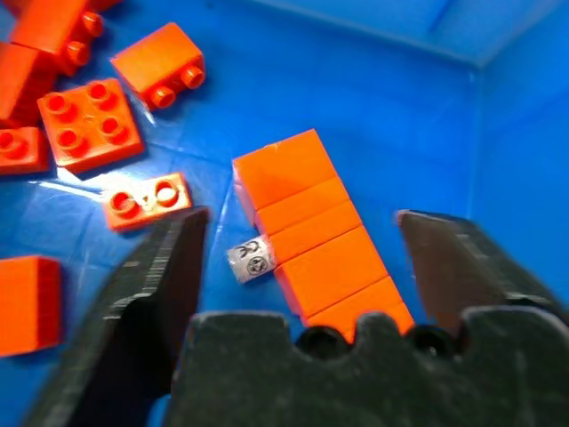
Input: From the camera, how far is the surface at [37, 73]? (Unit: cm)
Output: Maybe 14.8 cm.
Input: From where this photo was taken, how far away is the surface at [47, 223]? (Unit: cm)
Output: 14.5 cm from the camera.
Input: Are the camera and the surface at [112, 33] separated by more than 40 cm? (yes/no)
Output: No.
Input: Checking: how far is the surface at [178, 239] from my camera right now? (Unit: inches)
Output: Roughly 3.0 in from the viewpoint.
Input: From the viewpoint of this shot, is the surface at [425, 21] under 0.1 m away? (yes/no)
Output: No.
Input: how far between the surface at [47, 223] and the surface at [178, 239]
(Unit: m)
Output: Straight line: 0.102 m.
